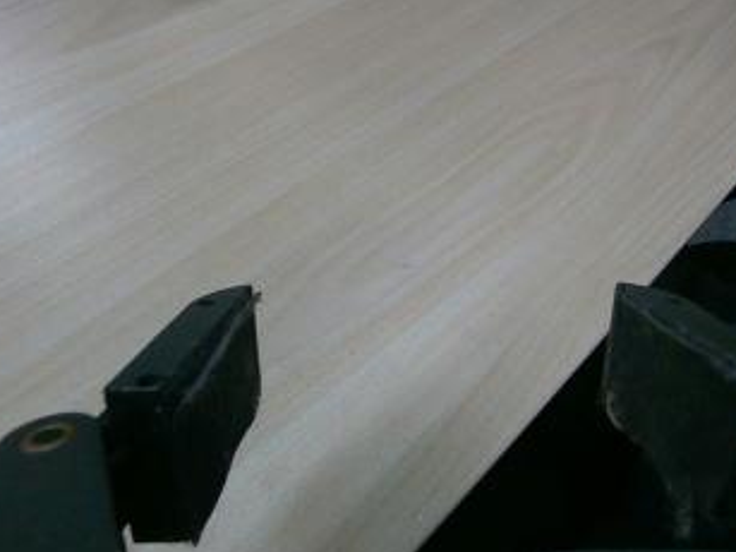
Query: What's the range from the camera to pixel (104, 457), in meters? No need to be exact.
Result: 0.06 m
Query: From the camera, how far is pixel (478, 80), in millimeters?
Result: 222 mm
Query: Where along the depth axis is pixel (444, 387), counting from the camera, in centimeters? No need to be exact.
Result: 14 cm
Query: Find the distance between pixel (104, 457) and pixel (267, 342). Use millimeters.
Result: 90 mm
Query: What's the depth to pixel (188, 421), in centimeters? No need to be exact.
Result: 7 cm
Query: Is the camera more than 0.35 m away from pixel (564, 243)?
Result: No
